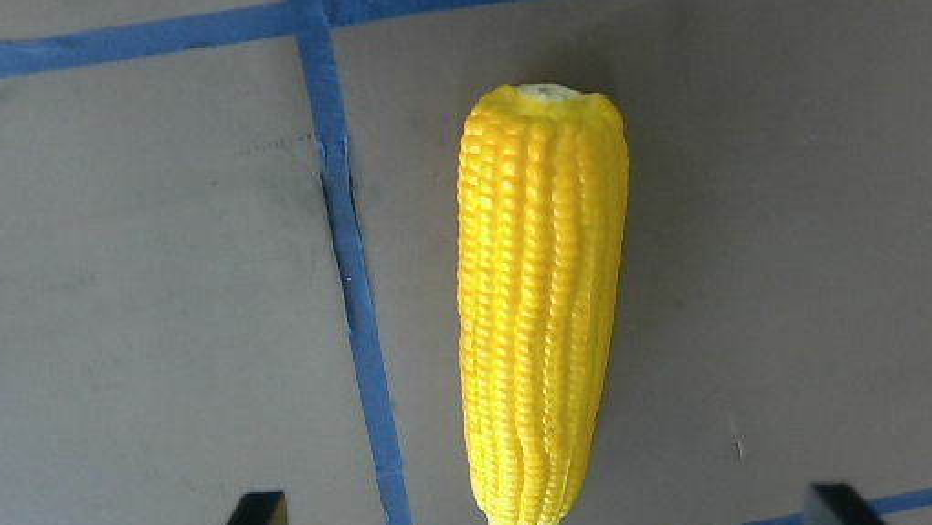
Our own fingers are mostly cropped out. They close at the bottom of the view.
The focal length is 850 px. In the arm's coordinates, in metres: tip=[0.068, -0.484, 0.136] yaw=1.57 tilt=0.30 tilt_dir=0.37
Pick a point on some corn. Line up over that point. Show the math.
Corn: at (543, 147)
Where the gripper would land: (475, 271)
Gap right in the image ≈ 0.019 m
Gap up in the image ≈ 0.040 m
Image right, in the arm's axes = (cos(yaw), sin(yaw)) = (cos(1.57), sin(1.57)) = (0.001, 1.000)
Image up, in the arm's axes = (-sin(yaw), cos(yaw)) = (-1.000, 0.001)
Move = gap right × image right + gap up × image up = 0.019 × (0.001, 1.000) + 0.040 × (-1.000, 0.001) = (-0.040, 0.019) m
New position = tip + move = (0.068, -0.484) + (-0.040, 0.019) = (0.028, -0.465) m
Distance to move = √((-0.040)² + 0.019²) = 0.044 m
Already lined up (within 0.02 m)? 0.044 ≥ 0.02, so no
